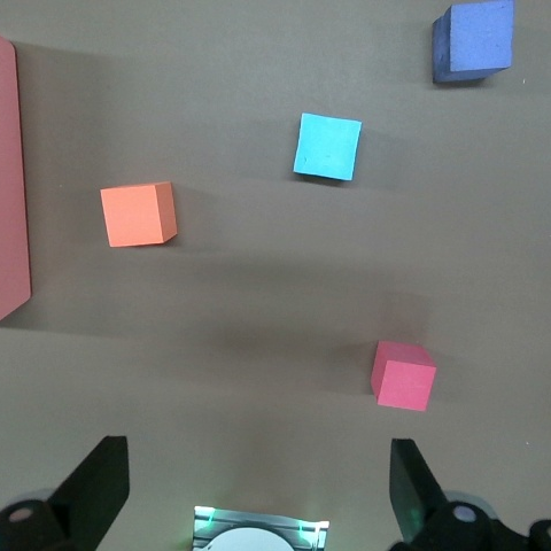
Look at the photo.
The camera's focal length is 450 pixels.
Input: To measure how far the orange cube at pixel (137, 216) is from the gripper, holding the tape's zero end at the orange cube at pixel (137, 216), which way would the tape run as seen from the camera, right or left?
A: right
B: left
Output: A
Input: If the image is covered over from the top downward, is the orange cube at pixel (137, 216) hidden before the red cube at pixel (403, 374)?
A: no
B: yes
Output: B
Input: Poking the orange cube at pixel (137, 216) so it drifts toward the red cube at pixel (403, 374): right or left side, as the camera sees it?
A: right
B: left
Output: B
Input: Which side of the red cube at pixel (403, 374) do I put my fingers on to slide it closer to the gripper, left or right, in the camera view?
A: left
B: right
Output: B
